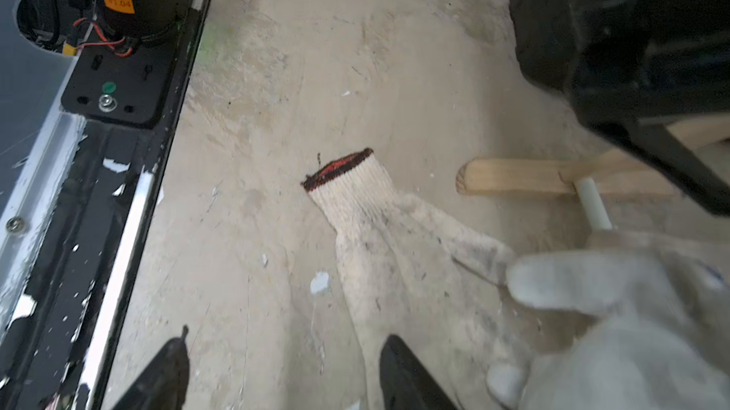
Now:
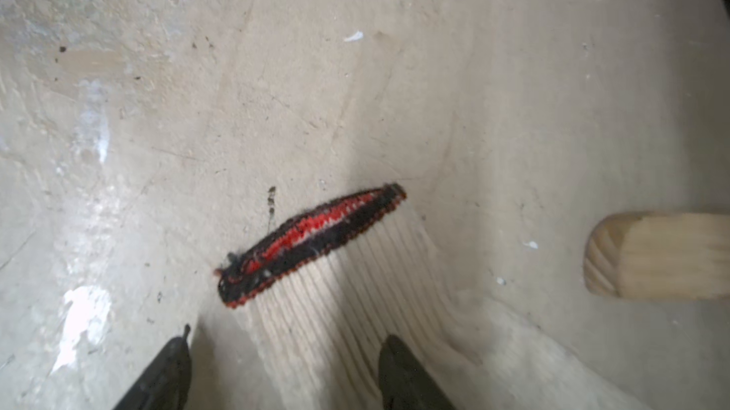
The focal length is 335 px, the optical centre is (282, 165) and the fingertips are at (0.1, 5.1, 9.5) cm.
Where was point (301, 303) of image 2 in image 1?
[335, 190]
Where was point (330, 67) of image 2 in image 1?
[337, 106]
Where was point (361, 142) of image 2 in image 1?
[353, 135]
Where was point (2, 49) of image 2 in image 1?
[206, 104]
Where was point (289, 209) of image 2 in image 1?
[326, 161]
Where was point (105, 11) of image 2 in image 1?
[243, 87]
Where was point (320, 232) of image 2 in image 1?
[341, 165]
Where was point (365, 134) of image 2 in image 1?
[355, 132]
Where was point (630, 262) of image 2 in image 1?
[469, 176]
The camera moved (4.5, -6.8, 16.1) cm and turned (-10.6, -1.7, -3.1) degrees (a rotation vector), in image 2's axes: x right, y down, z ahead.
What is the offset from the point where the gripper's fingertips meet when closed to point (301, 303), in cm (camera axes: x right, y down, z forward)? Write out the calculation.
Same point in image 1: (335, 190)
Lens distortion: small
Corrected for the turn = (335, 190) rotated by (10.6, 1.7, 3.1) degrees = (346, 131)
Disparity in y = 131 − 303 = -172 px
Pixels from centre = 131 − 165 = -34 px
Depth = (focal length × move down − pixels from centre × move ahead) ÷ disparity = (335 × (-6.8) − (-34) × 16.1) ÷ (-172) = (-2278 − (-547.4)) ÷ (-172) = -1730.6 ÷ (-172) = 10.1 cm
Right of the camera ≈ 0.6 cm
Down from the camera ≈ 3.9 cm
Offset = (right, down, depth) − fingertips = (0.6, 3.9, 10.1) − (0.1, 5.1, 9.5) = (0.5, -1.2, 0.6) cm
Between the fingers? maybe
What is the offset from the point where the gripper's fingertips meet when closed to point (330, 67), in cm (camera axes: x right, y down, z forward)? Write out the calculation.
Same point in image 1: (337, 106)
Lens distortion: small
Corrected for the turn = (337, 106) rotated by (10.6, 1.7, 3.1) degrees = (355, 42)
Disparity in x = 355 − 330 = 25 px
Pixels from centre = 355 − 282 = 73 px
Depth = (focal length × move right − pixels from centre × move ahead) ÷ disparity = (335 × 4.5 − 73 × 16.1) ÷ 25 = (1507.5 − 1175.3) ÷ 25 = 332.2 ÷ 25 = 13.3 cm
Right of the camera ≈ 1.9 cm
Down from the camera ≈ -3.6 cm
Offset = (right, down, depth) − fingertips = (1.9, -3.6, 13.3) − (0.1, 5.1, 9.5) = (1.8, -8.7, 3.8) cm
Between the fingers? no
